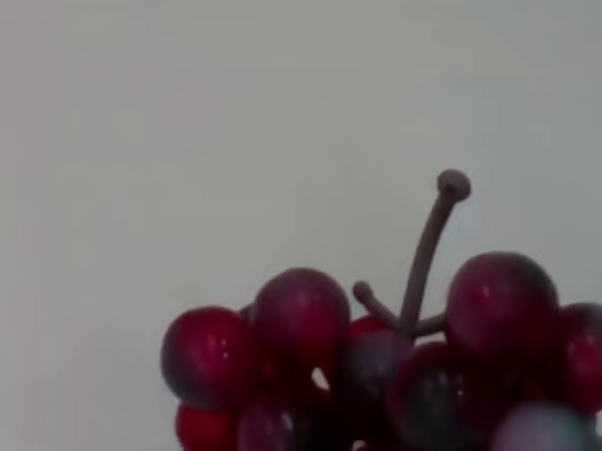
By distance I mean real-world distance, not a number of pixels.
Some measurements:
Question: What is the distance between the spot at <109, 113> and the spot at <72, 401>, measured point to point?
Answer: 9.8 cm

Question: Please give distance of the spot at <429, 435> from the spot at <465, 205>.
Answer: 12.6 cm

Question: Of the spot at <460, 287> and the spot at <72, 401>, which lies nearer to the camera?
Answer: the spot at <460, 287>

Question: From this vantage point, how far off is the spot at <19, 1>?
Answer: 40.1 cm

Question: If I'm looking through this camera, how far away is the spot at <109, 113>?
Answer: 36.5 cm

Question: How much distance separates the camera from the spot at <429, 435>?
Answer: 21.5 cm

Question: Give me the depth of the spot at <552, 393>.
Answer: 21.9 cm

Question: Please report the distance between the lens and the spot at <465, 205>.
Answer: 33.2 cm

